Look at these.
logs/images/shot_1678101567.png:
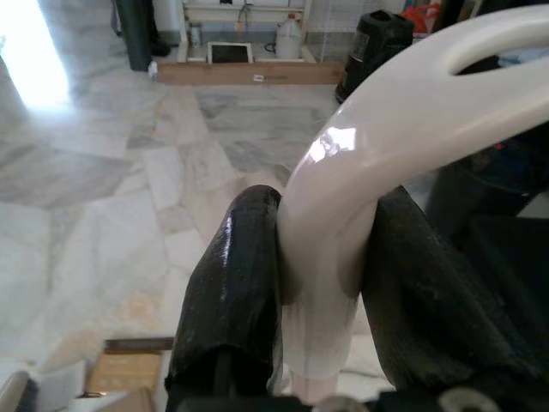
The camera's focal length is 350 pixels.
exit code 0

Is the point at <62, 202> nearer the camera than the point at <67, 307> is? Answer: no
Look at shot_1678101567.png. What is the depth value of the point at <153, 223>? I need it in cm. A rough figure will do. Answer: 104 cm
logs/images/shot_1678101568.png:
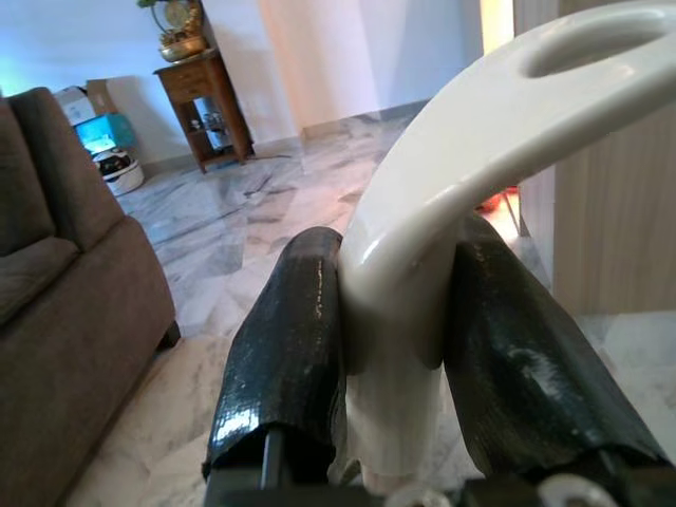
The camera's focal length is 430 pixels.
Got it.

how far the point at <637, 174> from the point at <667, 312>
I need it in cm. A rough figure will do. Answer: 38 cm
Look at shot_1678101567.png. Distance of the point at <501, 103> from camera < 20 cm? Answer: yes
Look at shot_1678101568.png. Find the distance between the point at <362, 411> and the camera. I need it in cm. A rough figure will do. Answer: 9 cm
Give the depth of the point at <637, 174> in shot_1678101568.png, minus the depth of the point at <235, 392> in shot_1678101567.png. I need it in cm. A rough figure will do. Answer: 75 cm
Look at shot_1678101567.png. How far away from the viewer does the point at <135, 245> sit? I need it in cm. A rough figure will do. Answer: 98 cm
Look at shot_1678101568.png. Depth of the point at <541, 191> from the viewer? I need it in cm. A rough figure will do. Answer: 102 cm
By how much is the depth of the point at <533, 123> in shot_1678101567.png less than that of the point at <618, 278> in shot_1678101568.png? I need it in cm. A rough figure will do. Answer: 89 cm
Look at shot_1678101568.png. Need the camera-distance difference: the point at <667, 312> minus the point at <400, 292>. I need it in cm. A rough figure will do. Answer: 93 cm
